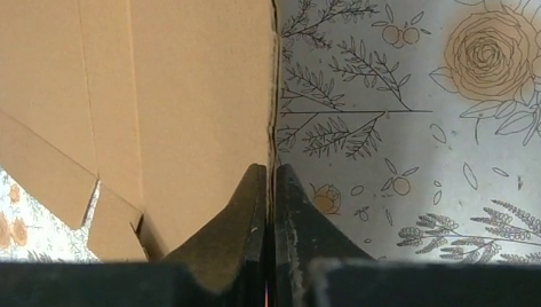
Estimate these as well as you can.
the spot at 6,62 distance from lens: 458 mm
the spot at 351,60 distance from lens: 260 mm
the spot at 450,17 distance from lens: 227 mm
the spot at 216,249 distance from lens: 84 mm
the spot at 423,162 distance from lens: 246 mm
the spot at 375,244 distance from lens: 268 mm
